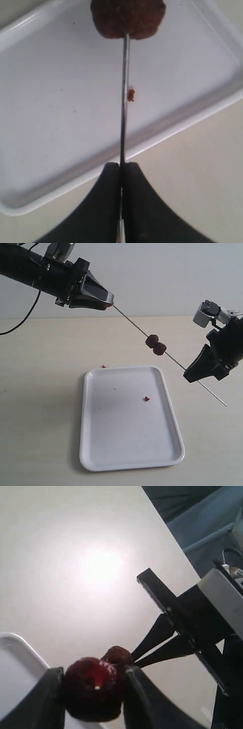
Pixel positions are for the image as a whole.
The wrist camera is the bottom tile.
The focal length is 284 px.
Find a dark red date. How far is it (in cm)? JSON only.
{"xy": [92, 689], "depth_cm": 10.5}
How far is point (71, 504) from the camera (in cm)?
53.5
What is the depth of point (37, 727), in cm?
7.4
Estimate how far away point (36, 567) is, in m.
0.416
